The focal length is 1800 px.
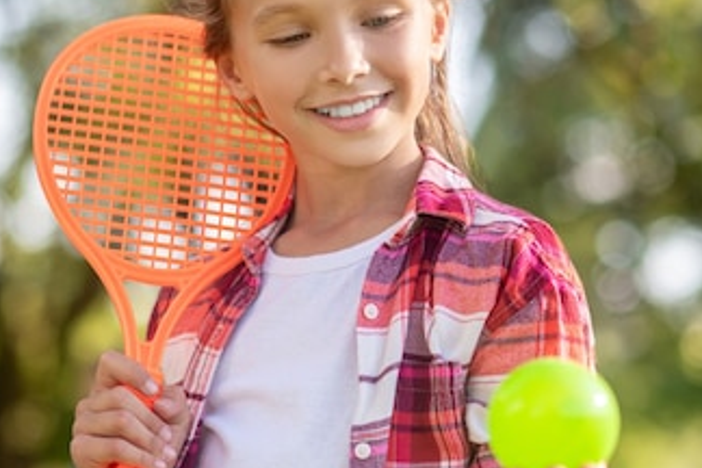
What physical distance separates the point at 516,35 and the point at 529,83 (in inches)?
16.9

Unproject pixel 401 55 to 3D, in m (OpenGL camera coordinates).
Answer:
(0.06, 0.21, -2.09)

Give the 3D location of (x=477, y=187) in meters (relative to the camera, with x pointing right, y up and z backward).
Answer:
(0.16, 0.06, -2.30)

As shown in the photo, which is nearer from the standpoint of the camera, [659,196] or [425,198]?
[425,198]

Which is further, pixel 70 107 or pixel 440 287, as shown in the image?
pixel 70 107

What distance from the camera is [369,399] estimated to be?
6.54 ft

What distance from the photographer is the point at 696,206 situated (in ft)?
44.2

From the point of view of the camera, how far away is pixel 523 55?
13695 millimetres

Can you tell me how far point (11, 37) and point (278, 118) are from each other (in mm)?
13237

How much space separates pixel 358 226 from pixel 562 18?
11397 mm

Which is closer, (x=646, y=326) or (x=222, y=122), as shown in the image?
(x=222, y=122)

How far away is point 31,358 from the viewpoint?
19069 mm

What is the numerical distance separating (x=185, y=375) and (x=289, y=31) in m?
0.45

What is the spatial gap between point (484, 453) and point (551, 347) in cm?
14

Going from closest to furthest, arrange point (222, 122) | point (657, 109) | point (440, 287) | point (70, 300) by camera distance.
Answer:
point (440, 287) < point (222, 122) < point (657, 109) < point (70, 300)

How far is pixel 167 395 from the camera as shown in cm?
218

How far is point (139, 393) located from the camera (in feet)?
7.10

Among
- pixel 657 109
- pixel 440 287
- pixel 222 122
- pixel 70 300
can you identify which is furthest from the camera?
pixel 70 300

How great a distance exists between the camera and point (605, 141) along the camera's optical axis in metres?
14.5

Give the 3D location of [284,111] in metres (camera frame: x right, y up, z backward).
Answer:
(-0.08, 0.15, -2.15)

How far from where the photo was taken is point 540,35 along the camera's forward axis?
13.6 metres

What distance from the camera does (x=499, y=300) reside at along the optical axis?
6.38ft

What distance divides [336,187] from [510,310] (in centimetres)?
40
